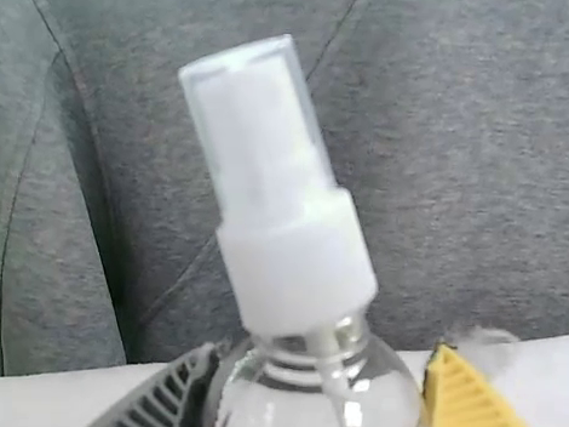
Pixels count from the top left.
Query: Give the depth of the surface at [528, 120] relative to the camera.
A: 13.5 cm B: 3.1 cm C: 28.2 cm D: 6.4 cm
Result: C
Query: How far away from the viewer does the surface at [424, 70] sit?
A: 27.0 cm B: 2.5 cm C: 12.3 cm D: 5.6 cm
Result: A
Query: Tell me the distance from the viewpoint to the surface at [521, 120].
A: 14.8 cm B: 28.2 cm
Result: B
